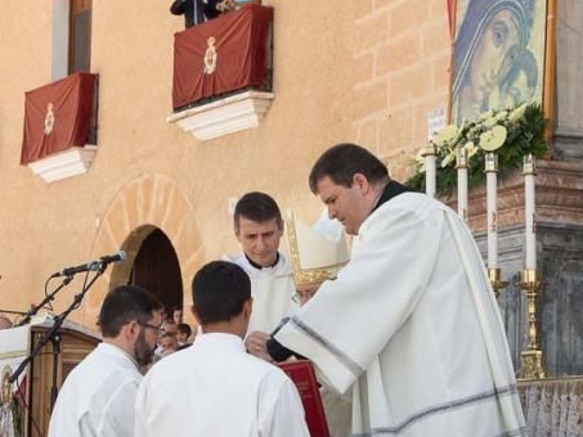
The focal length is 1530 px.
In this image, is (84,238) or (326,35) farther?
(84,238)

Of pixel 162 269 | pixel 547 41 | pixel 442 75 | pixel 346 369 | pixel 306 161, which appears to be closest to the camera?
pixel 346 369

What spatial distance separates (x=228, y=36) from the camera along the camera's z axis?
1287cm

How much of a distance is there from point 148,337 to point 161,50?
9.15m

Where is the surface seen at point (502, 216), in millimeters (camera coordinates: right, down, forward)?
(1124, -10, 8118)

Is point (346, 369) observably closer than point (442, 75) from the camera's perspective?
Yes

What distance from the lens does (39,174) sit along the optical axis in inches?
632

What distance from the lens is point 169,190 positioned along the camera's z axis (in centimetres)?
1389

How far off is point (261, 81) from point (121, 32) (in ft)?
9.45

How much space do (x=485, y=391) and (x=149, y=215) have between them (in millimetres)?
9649

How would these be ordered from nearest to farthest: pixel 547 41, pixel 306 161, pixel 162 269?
pixel 547 41, pixel 306 161, pixel 162 269

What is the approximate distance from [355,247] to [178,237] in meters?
8.86

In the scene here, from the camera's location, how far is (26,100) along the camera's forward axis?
16.1 meters

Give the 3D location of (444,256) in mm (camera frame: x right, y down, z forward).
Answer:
(481, 119, 4782)

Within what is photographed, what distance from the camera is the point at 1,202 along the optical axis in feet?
55.8

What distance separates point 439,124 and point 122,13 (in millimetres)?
6337

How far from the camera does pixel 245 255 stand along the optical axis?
6277 mm

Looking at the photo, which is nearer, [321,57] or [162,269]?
[321,57]

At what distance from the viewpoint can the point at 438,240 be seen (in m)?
4.76

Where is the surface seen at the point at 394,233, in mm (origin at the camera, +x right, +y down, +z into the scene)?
(321, 46, 4756)

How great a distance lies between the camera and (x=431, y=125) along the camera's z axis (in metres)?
9.49

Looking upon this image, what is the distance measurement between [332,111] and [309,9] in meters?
1.01

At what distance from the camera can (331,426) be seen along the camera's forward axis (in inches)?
202
